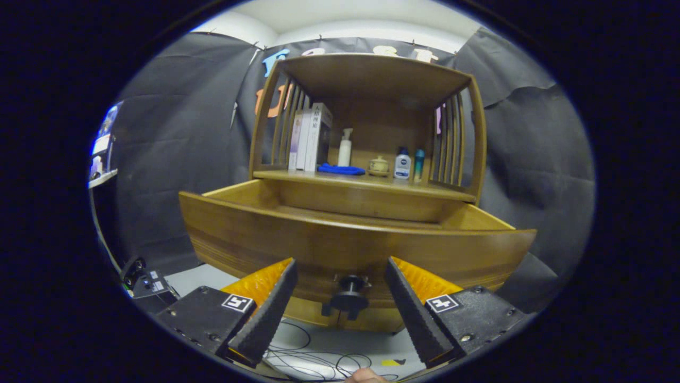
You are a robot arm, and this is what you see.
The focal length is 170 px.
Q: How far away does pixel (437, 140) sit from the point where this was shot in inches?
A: 22.0 inches
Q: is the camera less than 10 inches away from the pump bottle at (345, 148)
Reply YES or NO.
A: NO
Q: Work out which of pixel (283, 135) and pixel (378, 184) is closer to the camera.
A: pixel (378, 184)
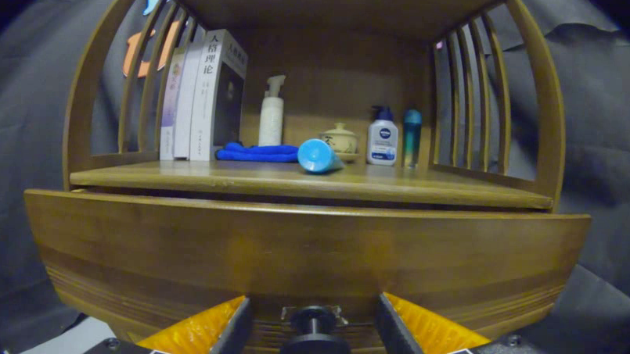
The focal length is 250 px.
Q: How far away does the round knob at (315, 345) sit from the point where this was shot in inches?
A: 3.8 inches
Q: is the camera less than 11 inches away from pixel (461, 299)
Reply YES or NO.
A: YES
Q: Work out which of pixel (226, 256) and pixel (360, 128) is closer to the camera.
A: pixel (226, 256)
